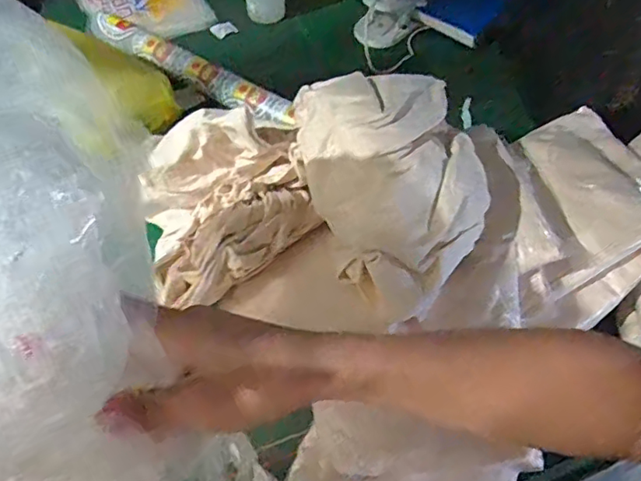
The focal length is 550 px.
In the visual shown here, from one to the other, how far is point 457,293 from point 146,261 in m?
0.305

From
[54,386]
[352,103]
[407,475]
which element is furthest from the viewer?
[352,103]

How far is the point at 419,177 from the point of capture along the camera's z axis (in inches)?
19.46

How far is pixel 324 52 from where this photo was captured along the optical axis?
1060mm

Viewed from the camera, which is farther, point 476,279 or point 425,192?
point 476,279

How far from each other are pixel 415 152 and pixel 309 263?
155 mm

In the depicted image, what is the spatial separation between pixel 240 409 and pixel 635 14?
2.265ft

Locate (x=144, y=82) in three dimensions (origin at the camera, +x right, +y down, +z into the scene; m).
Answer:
(-0.235, -0.212, 0.765)

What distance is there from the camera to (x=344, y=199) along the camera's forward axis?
0.505 meters

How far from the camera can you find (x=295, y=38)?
3.505 feet

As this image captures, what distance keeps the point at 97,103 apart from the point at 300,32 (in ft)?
2.568

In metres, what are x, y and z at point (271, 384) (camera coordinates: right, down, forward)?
(-0.025, 0.076, 0.296)

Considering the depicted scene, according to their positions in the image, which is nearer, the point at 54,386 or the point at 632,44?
the point at 54,386

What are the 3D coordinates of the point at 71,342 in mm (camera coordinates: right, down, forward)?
(-115, 47, 267)

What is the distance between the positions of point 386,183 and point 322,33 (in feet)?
2.171

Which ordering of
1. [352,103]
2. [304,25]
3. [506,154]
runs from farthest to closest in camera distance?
[304,25] → [506,154] → [352,103]

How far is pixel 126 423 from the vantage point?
0.936ft

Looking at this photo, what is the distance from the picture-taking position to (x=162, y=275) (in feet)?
1.871

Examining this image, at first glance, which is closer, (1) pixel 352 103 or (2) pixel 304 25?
(1) pixel 352 103

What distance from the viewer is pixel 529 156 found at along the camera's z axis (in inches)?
25.63

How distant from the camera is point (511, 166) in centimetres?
59.6

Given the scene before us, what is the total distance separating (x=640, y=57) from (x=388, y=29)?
0.424 metres

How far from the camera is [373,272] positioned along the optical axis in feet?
1.604
